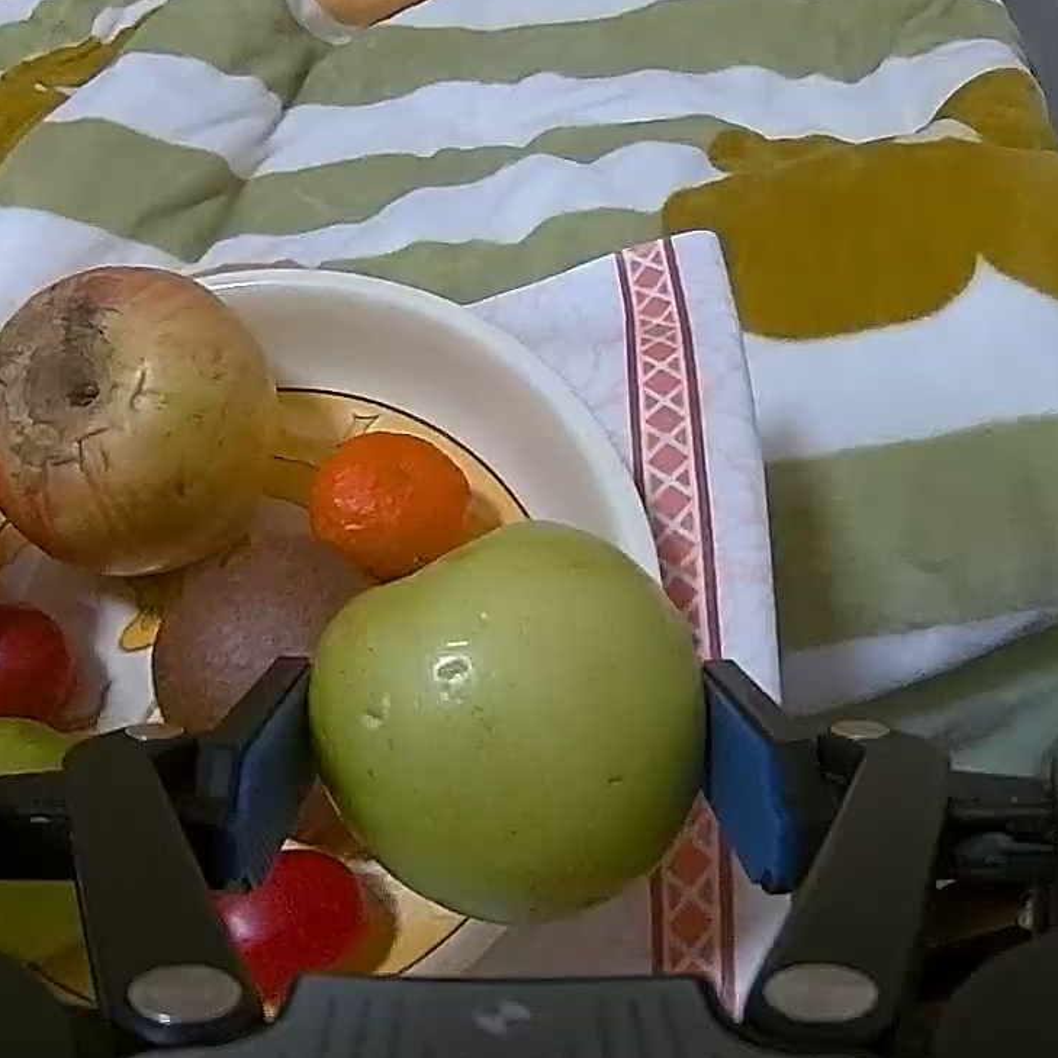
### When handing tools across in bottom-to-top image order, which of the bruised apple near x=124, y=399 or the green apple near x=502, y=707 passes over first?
The green apple

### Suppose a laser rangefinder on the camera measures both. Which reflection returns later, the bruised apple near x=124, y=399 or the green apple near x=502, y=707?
The bruised apple

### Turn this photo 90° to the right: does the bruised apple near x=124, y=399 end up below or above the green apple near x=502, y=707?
Above

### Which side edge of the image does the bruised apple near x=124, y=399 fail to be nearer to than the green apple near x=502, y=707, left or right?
Right

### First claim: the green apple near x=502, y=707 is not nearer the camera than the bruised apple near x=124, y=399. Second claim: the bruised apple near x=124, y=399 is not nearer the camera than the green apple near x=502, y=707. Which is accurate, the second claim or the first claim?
The second claim

